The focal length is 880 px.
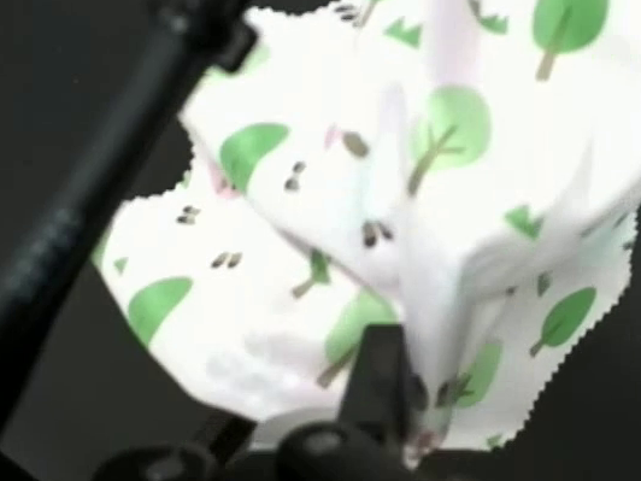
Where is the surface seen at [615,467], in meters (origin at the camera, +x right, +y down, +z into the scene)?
(0.133, 0.104, 0.384)

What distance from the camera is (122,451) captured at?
1.621 ft

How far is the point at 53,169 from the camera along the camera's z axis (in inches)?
18.87

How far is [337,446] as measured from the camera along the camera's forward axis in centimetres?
11.5

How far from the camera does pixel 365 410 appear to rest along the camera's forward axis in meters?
0.128

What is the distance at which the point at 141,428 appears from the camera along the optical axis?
0.474m

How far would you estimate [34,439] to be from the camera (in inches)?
19.64

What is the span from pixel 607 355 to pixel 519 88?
10.31 inches

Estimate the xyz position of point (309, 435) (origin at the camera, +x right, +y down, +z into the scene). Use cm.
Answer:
(-0.1, 2.6, 11.7)

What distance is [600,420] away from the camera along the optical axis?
1.263 feet

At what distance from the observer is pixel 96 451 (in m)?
0.485

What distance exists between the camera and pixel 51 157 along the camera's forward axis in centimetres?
47.9

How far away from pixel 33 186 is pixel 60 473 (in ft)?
0.494

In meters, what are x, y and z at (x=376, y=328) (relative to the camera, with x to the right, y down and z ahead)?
(0.010, 0.015, 0.152)
